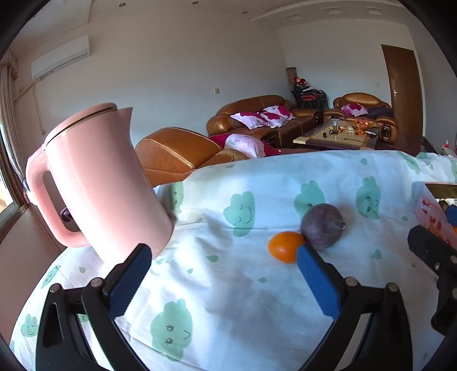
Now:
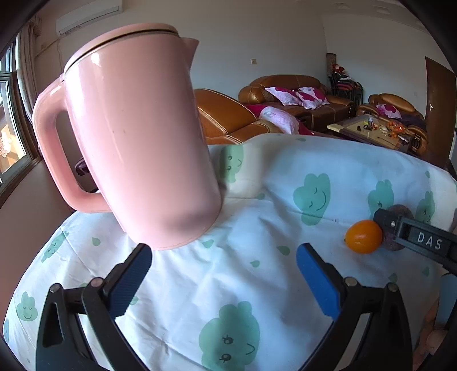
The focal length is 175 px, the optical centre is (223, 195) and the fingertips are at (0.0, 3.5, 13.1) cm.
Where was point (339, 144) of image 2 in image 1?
[264, 162]
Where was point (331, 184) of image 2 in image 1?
[255, 198]
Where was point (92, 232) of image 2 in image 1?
[79, 263]
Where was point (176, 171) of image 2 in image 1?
[128, 211]
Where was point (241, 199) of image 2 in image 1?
[186, 224]
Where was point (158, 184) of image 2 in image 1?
[117, 222]
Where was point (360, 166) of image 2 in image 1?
[281, 176]
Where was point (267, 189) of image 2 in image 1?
[204, 214]
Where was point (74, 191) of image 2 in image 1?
[62, 232]
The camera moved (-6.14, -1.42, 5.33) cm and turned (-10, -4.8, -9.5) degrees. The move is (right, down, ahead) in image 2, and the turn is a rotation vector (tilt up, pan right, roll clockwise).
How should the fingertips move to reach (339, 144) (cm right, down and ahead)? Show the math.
In image 1: (264, 162)
Lens distortion: too large to triangulate
Estimated depth ~ 18.5 cm
Right of the camera ~ 15.1 cm
Down from the camera ~ -6.6 cm
Offset = (right, down, depth) - fingertips = (15.1, -6.6, 18.5) - (0.0, 3.5, 13.1) = (15.1, -10.1, 5.4) cm
Between the fingers? no
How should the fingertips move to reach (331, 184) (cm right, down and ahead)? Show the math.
In image 1: (255, 198)
Lens distortion: too large to triangulate
Estimated depth ~ 17.5 cm
Right of the camera ~ 12.6 cm
Down from the camera ~ -1.3 cm
Offset = (right, down, depth) - fingertips = (12.6, -1.3, 17.5) - (0.0, 3.5, 13.1) = (12.6, -4.8, 4.4) cm
Between the fingers? no
